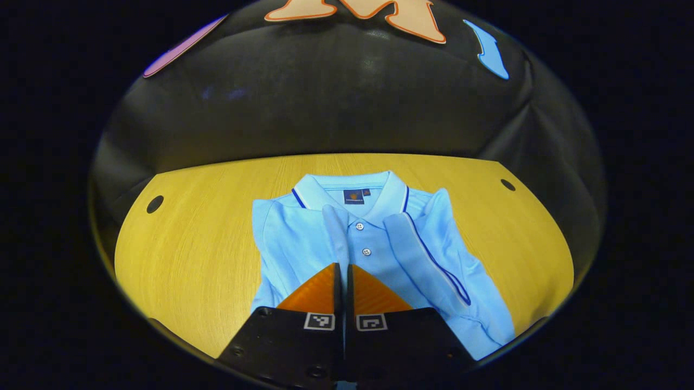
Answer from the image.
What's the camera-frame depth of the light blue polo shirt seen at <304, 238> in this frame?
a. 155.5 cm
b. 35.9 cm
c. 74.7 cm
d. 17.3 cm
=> d
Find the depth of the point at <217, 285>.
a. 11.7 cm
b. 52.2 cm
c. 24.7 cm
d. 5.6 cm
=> a
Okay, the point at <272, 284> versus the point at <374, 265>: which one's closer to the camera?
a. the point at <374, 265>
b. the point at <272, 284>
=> b
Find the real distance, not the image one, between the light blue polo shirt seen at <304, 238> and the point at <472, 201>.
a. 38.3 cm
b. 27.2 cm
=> b
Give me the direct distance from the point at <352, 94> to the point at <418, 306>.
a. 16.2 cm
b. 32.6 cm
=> b
